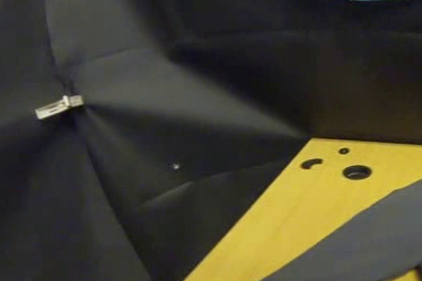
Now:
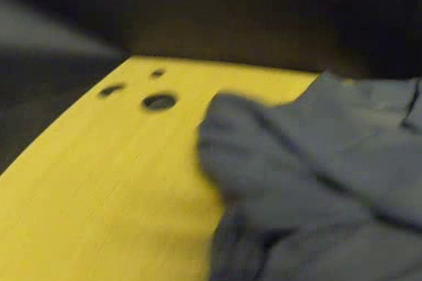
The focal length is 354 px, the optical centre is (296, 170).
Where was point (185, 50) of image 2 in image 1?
[361, 132]
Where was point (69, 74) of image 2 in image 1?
[258, 150]
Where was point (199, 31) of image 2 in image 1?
[381, 115]
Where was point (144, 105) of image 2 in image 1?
[345, 175]
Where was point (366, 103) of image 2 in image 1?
out of view
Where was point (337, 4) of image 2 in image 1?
out of view
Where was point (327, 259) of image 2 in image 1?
out of view
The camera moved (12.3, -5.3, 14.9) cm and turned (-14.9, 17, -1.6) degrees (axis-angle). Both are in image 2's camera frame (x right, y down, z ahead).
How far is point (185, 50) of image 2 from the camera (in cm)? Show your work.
In image 1: (361, 132)
Lens distortion: too large to triangulate
Depth: about 53.8 cm
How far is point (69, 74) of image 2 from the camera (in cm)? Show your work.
In image 1: (258, 150)
Lens distortion: too large to triangulate
Depth: about 55.3 cm
